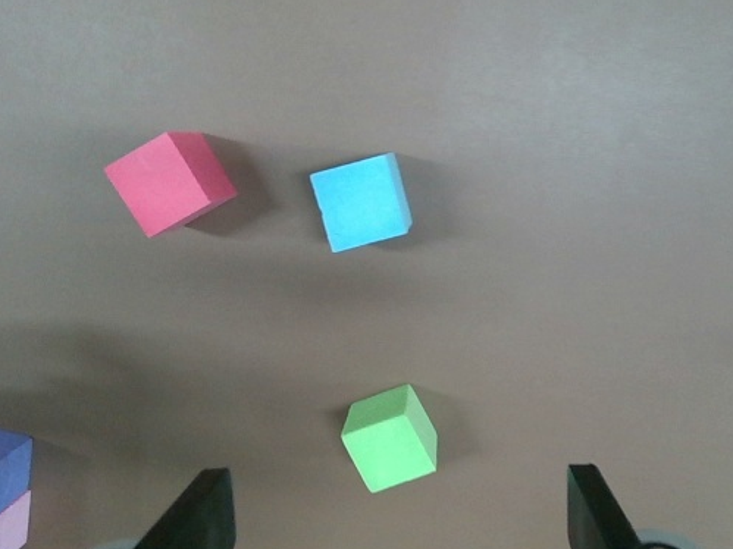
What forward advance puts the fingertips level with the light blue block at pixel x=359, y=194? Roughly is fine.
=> 27 centimeters.
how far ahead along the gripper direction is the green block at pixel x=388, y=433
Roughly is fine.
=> 29 centimeters.
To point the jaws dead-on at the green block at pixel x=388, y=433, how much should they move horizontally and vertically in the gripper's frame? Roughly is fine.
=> 3 centimeters to the left / 11 centimeters down.
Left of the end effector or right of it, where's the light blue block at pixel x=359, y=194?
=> Left.
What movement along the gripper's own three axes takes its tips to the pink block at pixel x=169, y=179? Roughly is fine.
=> 19 centimeters to the left / 9 centimeters up / 27 centimeters forward.
